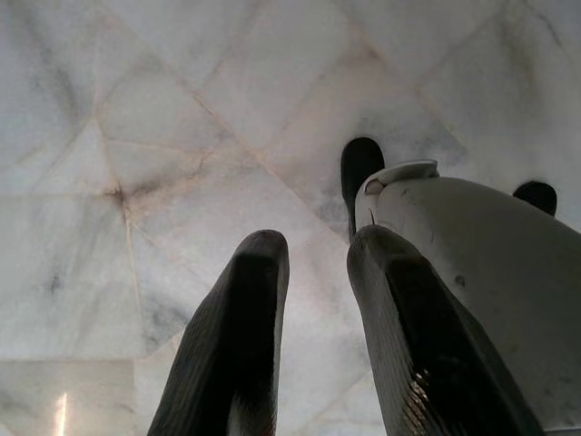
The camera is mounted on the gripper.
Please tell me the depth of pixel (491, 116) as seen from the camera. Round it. ~62 centimeters.
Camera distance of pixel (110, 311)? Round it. ~72 centimeters.
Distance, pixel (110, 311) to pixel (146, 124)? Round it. ~36 centimeters.
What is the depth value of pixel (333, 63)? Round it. ~62 centimeters.
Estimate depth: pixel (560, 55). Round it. ~60 centimeters.
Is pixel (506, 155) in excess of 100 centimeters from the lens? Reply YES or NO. NO.
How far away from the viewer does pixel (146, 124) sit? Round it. ~65 centimeters.
